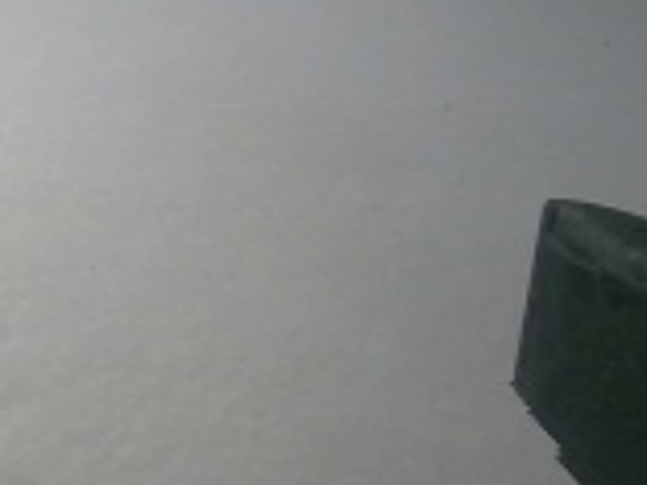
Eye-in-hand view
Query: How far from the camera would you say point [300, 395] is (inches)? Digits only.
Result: 5.0
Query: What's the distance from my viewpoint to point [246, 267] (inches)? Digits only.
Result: 5.4
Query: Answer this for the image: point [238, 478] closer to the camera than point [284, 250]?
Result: Yep
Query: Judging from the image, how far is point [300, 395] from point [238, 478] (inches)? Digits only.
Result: 0.6
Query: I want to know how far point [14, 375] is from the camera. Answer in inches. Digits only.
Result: 4.7
